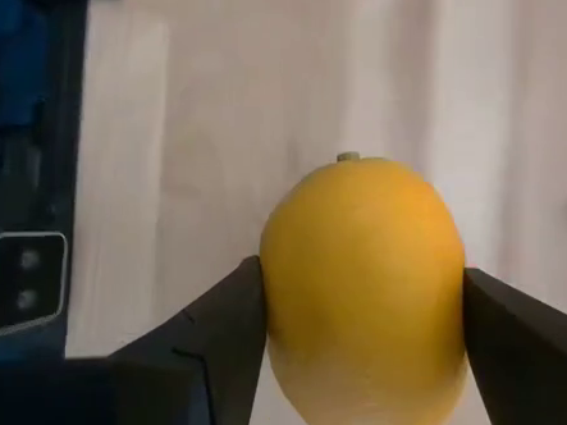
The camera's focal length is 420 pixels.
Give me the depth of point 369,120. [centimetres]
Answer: 21.6
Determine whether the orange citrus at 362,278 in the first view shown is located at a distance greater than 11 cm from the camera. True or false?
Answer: false
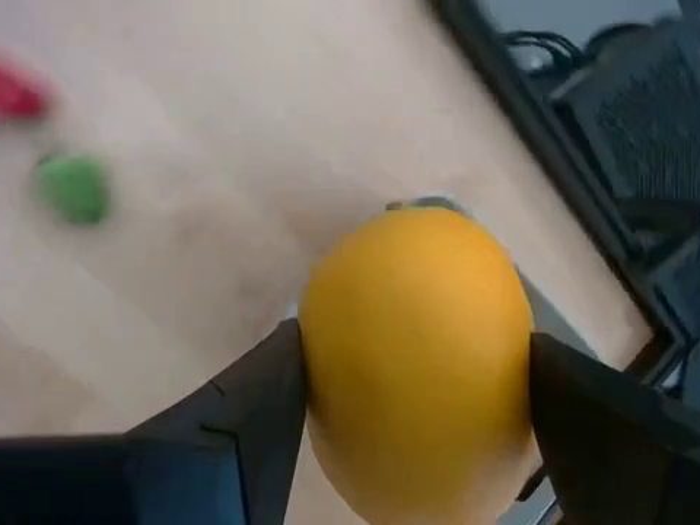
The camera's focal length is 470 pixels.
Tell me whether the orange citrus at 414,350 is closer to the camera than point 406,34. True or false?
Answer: true
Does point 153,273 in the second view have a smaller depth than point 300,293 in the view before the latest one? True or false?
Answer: false
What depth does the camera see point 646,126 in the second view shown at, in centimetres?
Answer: 33.2
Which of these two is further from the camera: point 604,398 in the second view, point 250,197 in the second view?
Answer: point 250,197 in the second view
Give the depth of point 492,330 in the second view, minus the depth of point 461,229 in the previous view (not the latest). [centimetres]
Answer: -11.8
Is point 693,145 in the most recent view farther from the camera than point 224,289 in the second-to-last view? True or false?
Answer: true
